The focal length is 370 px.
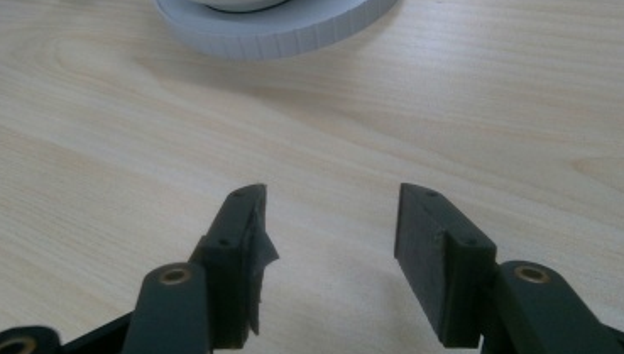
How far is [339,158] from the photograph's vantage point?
16.3 centimetres

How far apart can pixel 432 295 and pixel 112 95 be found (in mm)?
202

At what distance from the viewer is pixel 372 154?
0.531ft

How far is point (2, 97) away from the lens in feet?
0.722

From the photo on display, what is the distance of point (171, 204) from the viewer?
162 mm

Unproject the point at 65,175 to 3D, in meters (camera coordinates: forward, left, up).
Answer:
(0.179, 0.124, 0.001)

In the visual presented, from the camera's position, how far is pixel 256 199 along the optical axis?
0.094 m

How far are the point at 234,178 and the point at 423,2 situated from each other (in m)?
0.148

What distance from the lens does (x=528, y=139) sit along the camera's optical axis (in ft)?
0.512

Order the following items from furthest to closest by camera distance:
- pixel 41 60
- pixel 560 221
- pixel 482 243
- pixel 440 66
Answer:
1. pixel 41 60
2. pixel 440 66
3. pixel 560 221
4. pixel 482 243

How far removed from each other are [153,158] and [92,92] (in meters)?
0.073

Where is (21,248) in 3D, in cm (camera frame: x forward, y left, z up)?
(15.9, 13.1, -3.2)

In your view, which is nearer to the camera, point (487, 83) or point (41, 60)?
point (487, 83)

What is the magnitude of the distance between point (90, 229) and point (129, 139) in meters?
0.050

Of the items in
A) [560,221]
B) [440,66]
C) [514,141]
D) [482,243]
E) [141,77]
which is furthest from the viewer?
[141,77]

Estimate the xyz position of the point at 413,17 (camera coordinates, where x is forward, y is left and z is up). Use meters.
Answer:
(0.207, -0.056, 0.088)

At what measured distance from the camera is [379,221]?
0.145m

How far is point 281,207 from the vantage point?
0.154 m

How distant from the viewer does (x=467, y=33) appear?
195 mm

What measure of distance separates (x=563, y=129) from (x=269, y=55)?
14.4cm

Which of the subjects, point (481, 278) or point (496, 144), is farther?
point (496, 144)

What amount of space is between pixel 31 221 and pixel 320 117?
0.145 metres

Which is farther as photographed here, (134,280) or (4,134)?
(4,134)
